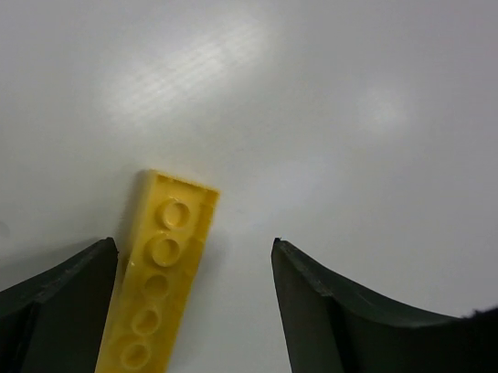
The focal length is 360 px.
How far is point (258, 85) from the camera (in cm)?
16.8
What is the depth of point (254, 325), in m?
0.193
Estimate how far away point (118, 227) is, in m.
0.153
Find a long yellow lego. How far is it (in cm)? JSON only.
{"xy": [154, 295], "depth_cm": 15.1}
